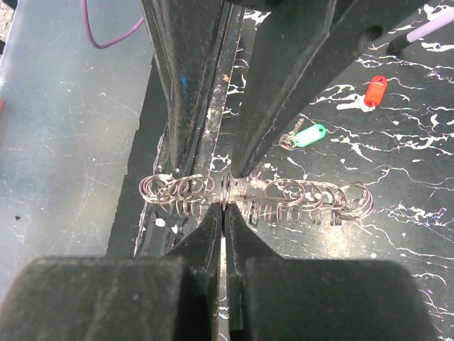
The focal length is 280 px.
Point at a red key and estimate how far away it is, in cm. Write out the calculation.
Location: (377, 87)
Endpoints: (369, 106), (381, 76)
Size in pixels = √((381 - 369)² + (106 - 76)²) = 32 px
Physical size ≈ 4.9 cm
Distance from the camera = focal length · physical size / size in pixels = 280 · 4.9 / 32 = 42.9 cm
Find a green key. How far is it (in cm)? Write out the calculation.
Location: (314, 133)
Endpoints: (294, 143), (324, 128)
Size in pixels = √((324 - 294)² + (143 - 128)²) = 34 px
Physical size ≈ 4.9 cm
Distance from the camera = focal length · physical size / size in pixels = 280 · 4.9 / 34 = 40.4 cm
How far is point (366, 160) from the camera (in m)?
0.396
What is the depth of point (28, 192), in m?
0.537
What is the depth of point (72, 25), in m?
0.572
